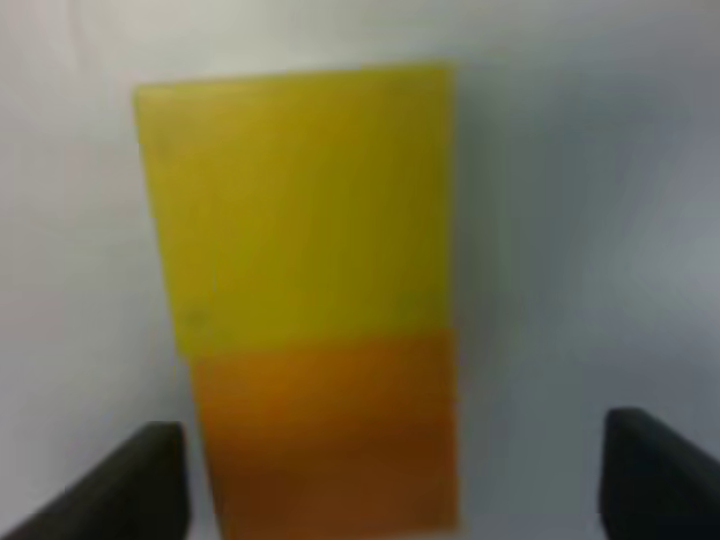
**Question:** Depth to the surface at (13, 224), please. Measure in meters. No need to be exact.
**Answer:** 0.13 meters

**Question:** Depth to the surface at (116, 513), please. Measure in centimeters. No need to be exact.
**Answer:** 10 centimeters

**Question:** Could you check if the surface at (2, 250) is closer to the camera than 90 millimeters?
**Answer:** no

